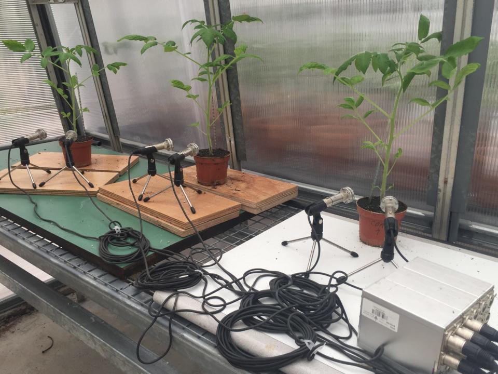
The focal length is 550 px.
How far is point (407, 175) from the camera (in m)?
1.439
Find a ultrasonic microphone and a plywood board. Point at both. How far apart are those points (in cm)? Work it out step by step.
Ultrasonic microphone: pixel (389, 227), depth ~ 112.6 cm
Plywood board: pixel (170, 204), depth ~ 152.5 cm
Offset in the image plane ~ 50.3 cm
Depth offset = 152.5 - 112.6 = 39.9 cm
Straight-line distance = sqrt(offset in the image plane**2 + depth offset**2) = sqrt(50.3**2 + 39.9**2) = 64.2 cm
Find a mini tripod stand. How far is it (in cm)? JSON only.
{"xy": [317, 238], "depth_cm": 125.4}
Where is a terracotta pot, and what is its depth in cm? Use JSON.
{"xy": [374, 225], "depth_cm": 130.4}
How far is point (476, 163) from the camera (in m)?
1.316
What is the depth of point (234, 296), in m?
1.165
